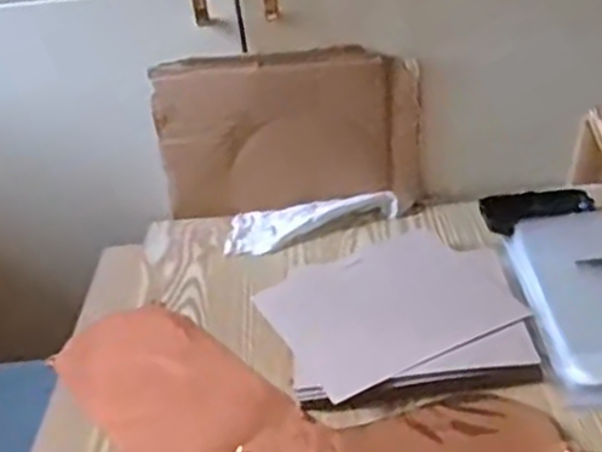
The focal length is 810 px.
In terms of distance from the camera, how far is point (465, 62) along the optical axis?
850mm

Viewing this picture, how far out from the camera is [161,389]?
0.69 m

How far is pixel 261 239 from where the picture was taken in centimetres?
86.8

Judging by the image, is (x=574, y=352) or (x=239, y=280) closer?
(x=574, y=352)

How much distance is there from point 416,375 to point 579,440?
0.438ft

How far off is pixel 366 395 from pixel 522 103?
1.304 feet

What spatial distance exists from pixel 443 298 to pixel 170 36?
389mm

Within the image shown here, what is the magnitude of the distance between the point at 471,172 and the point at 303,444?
0.41 m

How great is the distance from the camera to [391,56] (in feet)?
2.75

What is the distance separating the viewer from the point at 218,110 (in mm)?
879

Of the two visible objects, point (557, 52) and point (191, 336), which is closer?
point (191, 336)

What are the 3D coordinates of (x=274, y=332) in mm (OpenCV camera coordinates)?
(-24, 95, 728)

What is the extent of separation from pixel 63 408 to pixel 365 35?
458mm

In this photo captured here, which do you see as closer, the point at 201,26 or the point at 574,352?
the point at 574,352

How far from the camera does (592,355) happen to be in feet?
2.14

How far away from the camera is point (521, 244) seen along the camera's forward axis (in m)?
0.77

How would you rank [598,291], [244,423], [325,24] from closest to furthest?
[244,423]
[598,291]
[325,24]

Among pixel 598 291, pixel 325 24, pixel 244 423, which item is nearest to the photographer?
pixel 244 423

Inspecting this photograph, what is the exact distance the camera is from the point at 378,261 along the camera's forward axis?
2.601 ft

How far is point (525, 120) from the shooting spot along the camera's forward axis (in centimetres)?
88.2

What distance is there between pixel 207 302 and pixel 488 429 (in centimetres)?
31.1

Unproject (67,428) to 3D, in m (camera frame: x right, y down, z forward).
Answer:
(-0.189, 0.163, 0.665)

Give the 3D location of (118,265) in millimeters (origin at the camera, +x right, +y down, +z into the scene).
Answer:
(-191, 41, 851)
